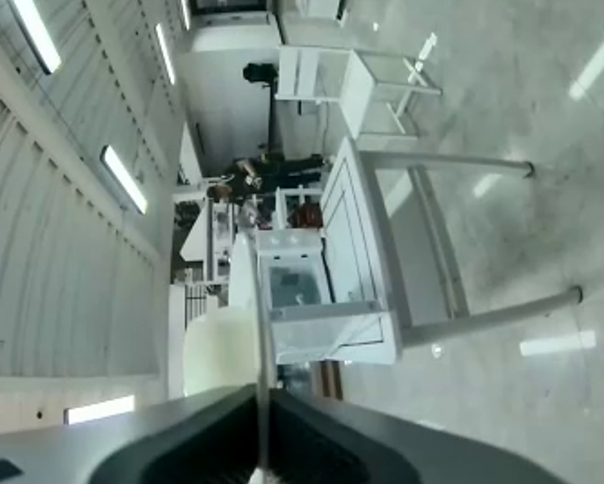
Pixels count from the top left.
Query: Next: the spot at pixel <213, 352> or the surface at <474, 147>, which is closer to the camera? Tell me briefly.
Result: Closer: the spot at pixel <213, 352>
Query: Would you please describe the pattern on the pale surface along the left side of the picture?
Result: It has a ribbed pattern of parallel lines.
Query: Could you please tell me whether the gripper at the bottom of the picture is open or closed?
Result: The gripper appears to be closed, with its two sides meeting in the middle.
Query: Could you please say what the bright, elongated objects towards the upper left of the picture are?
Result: They are lit strip lights on the ceiling.
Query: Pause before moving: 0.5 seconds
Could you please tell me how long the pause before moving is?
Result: 0.5 seconds
